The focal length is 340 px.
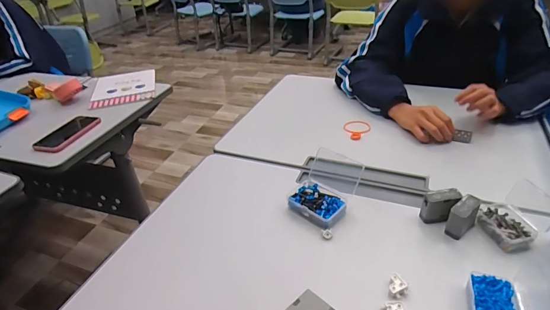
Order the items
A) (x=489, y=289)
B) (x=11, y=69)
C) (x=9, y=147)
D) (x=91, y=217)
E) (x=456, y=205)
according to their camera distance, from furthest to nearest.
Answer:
(x=91, y=217) > (x=11, y=69) > (x=9, y=147) > (x=456, y=205) > (x=489, y=289)

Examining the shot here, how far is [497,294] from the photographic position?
1.416 ft

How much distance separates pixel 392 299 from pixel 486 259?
0.161 m

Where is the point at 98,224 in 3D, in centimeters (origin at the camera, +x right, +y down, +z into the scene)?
(-77.2, 30.4, 150.3)

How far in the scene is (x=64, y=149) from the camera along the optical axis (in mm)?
846

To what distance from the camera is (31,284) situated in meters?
1.284

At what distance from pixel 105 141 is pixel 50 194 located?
60.0 cm

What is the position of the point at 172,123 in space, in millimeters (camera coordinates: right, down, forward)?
(-637, -193, 2136)

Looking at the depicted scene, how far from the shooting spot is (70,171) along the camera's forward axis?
3.814 feet

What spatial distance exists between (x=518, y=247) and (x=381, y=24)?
0.691m

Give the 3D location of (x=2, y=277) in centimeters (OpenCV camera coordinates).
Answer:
(-100.1, 44.6, 126.3)

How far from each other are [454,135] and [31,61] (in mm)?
1479

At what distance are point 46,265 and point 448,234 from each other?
1.429m

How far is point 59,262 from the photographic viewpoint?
1356mm

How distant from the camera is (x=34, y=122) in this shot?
0.919 metres

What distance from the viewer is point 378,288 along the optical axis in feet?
1.582

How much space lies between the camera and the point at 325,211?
578mm

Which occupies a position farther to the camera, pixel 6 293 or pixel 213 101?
pixel 213 101

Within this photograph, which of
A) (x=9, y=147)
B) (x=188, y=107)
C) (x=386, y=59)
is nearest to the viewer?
(x=9, y=147)

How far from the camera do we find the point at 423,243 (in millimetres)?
535

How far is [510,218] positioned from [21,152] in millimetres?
1036

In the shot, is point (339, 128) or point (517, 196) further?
point (339, 128)

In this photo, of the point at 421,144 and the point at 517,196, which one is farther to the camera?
the point at 421,144
